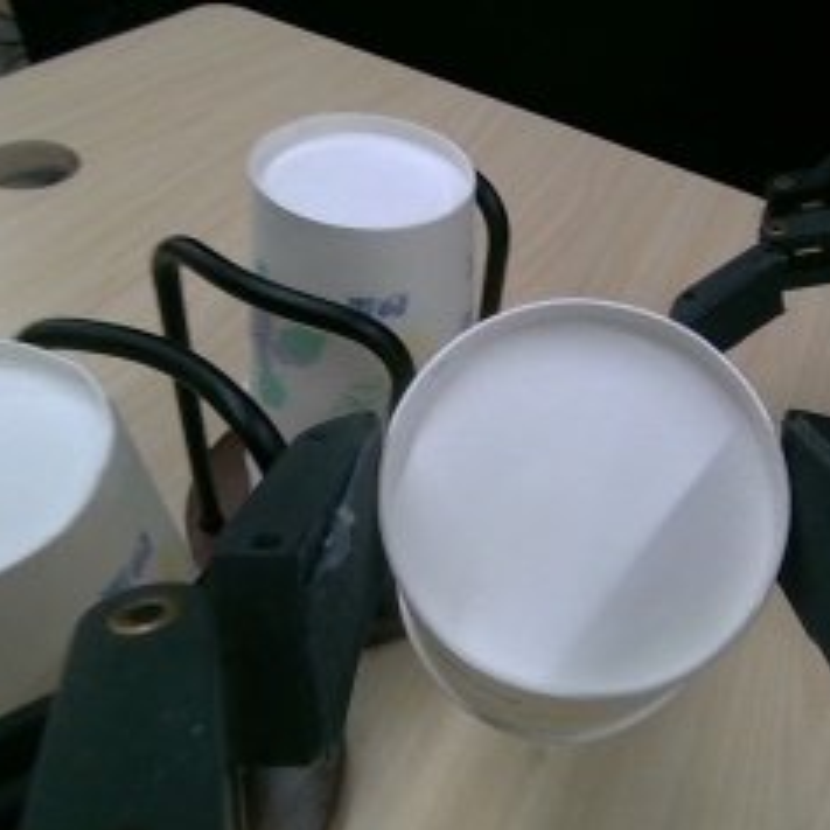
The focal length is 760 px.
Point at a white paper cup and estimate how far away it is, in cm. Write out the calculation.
Position in the image: (586, 499)
Endpoints: (428, 366), (717, 656)
Size in the image = sqrt((717 - 428)^2 + (656 - 366)^2) = 409 px
True size: about 4.8 cm
Distance from the camera = focal length * true size / size in the image = 760 * 4.8 / 409 = 8.9 cm
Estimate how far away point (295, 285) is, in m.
0.175
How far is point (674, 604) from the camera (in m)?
0.088
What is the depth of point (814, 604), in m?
0.090
